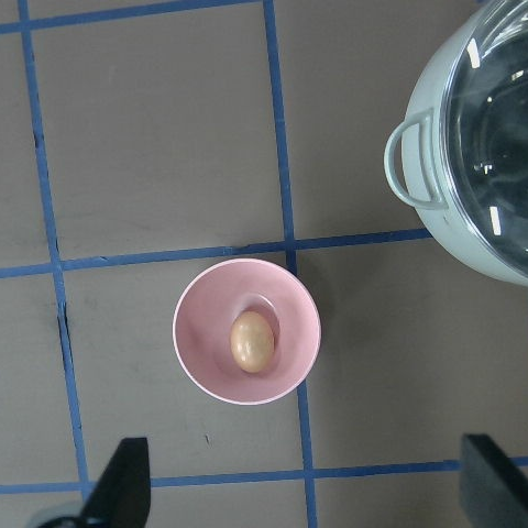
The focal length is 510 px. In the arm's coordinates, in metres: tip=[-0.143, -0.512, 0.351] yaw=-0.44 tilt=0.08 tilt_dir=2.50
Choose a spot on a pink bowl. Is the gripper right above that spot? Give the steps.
Pink bowl: pixel (238, 285)
Where the gripper would land: (300, 298)
Offset right in the image ≈ -0.061 m
Offset up in the image ≈ 0.009 m
Image right, in the arm's axes = (cos(yaw), sin(yaw)) = (cos(-0.44), sin(-0.44)) = (0.905, -0.426)
Image up, in the arm's axes = (-sin(yaw), cos(yaw)) = (0.426, 0.905)
Move = offset right × image right + offset up × image up = -0.061 × (0.905, -0.426) + 0.009 × (0.426, 0.905) = (-0.051, 0.034) m
Goal = tip + move = (-0.143, -0.512) + (-0.051, 0.034) = (-0.194, -0.478) m
Length of the move = √((-0.051)² + 0.034²) = 0.061 m
Lined up (within 0.02 m)? 0.061 ≥ 0.02, so no
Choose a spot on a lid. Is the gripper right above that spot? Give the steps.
Lid: pixel (526, 109)
Where the gripper would land: (300, 298)
Offset right in the image ≈ 0.192 m
Offset up in the image ≈ 0.163 m
Image right, in the arm's axes = (cos(yaw), sin(yaw)) = (cos(-0.44), sin(-0.44)) = (0.905, -0.426)
Image up, in the arm's axes = (-sin(yaw), cos(yaw)) = (0.426, 0.905)
Move = offset right × image right + offset up × image up = 0.192 × (0.905, -0.426) + 0.163 × (0.426, 0.905) = (0.243, 0.066) m
Goal = tip + move = (-0.143, -0.512) + (0.243, 0.066) = (0.100, -0.446) m
Length of the move = √(0.243² + 0.066²) = 0.252 m
Lined up (within 0.02 m)? 0.252 ≥ 0.02, so no
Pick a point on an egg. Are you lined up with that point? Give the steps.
Egg: pixel (252, 343)
Where the gripper would land: (300, 298)
Offset right in the image ≈ -0.045 m
Offset up in the image ≈ -0.045 m
Image right, in the arm's axes = (cos(yaw), sin(yaw)) = (cos(-0.44), sin(-0.44)) = (0.905, -0.426)
Image up, in the arm's axes = (-sin(yaw), cos(yaw)) = (0.426, 0.905)
Move = offset right × image right + offset up × image up = -0.045 × (0.905, -0.426) + (-0.045) × (0.426, 0.905) = (-0.060, -0.022) m
Goal = tip + move = (-0.143, -0.512) + (-0.060, -0.022) = (-0.203, -0.534) m
Length of the move = √((-0.060)² + (-0.022)²) = 0.064 m
Lined up (within 0.02 m)? 0.064 ≥ 0.02, so no
